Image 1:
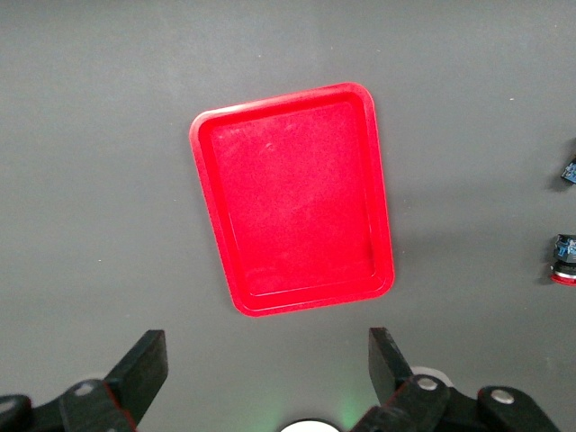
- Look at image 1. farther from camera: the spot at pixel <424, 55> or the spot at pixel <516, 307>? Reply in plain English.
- I think the spot at pixel <516, 307>.
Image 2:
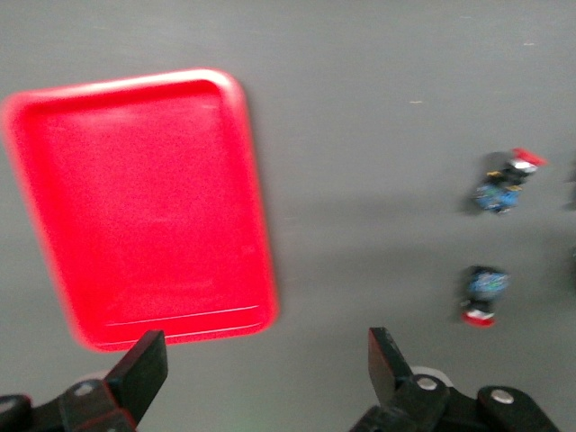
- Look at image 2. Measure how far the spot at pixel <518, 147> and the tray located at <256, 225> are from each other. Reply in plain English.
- They're about 346 millimeters apart.
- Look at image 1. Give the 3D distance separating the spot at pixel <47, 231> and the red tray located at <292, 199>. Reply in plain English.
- Straight line: 406 millimeters.
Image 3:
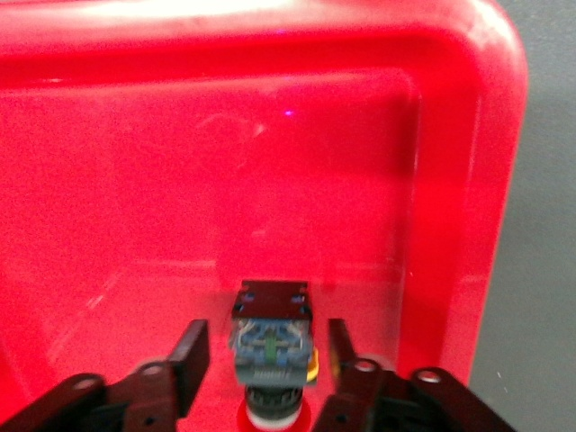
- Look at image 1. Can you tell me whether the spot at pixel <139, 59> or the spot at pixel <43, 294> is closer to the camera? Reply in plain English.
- Going with the spot at pixel <139, 59>.
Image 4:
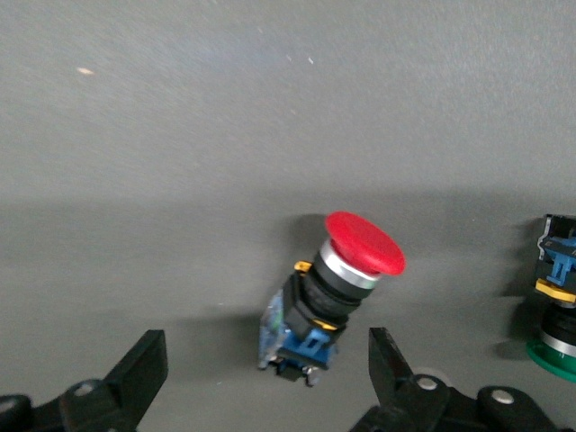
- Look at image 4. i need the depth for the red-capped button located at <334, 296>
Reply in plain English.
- Roughly 145 millimeters from the viewpoint.
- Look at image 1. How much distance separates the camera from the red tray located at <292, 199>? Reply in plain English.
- Approximately 547 millimeters.
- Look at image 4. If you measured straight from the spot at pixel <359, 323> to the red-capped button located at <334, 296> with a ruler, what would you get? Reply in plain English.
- Estimated: 59 millimeters.
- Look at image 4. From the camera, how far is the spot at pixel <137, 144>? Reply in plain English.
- The depth is 170 millimeters.
